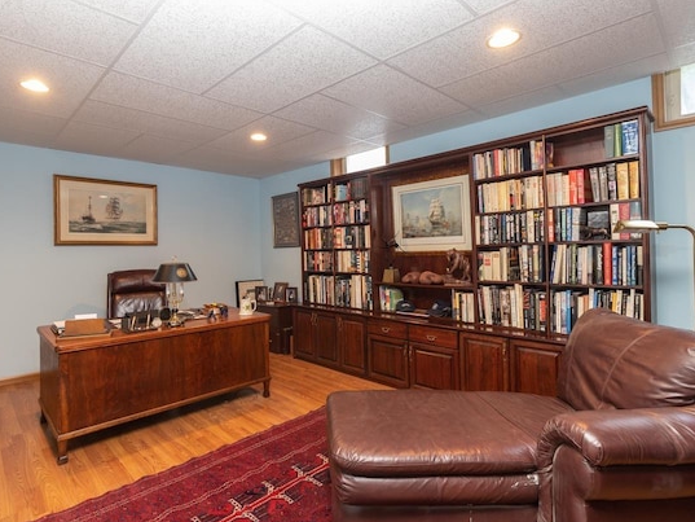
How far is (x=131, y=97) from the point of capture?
245cm

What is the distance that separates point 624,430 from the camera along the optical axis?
1130 millimetres

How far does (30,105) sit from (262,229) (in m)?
3.14

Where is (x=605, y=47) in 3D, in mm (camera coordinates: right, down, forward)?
(1394, -1163, 2111)

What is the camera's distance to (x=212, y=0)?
1554 millimetres

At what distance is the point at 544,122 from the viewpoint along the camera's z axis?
295 cm

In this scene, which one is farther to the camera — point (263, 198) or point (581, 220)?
point (263, 198)

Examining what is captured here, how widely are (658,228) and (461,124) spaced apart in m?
1.87

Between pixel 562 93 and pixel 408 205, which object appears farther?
pixel 408 205

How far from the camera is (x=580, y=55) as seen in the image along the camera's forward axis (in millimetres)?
2178

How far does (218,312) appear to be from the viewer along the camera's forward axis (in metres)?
2.99

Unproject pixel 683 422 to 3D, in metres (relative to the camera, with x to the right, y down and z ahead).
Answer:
(0.99, 0.48, 1.16)

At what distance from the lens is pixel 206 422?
2.64 m

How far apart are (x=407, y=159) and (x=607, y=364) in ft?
8.44

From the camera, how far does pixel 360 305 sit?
3881 millimetres

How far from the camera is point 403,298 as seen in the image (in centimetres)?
372

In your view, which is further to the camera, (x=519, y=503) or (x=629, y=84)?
(x=629, y=84)

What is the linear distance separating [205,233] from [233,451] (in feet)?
10.5

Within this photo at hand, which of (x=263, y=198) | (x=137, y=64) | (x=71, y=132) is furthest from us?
(x=263, y=198)

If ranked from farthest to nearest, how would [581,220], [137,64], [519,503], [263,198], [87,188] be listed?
[263,198] > [87,188] > [581,220] > [137,64] > [519,503]

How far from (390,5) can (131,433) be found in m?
2.97

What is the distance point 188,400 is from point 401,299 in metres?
2.09

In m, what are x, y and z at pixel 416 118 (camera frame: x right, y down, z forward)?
(0.56, -1.17, 3.10)
